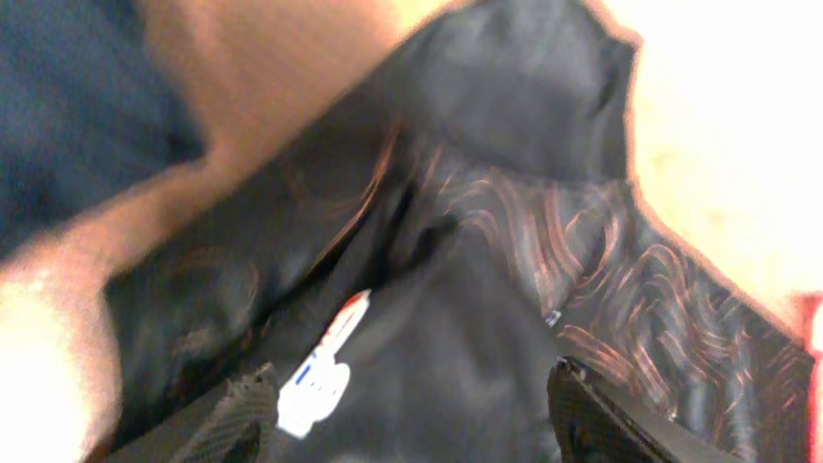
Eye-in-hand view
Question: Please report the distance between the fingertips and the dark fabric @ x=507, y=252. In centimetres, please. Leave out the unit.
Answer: 15.8

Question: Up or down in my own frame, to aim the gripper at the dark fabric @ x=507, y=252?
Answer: down

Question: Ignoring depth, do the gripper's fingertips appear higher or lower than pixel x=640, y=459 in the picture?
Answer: higher

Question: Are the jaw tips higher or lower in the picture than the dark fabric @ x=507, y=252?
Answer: lower

